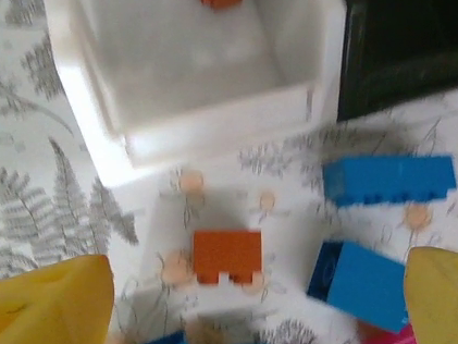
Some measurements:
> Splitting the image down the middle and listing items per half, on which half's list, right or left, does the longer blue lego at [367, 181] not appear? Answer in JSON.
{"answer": "left"}
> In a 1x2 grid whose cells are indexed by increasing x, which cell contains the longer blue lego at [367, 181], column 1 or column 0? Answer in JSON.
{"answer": "column 1"}
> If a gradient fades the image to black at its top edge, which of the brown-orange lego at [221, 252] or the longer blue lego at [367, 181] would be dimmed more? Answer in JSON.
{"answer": "the longer blue lego"}
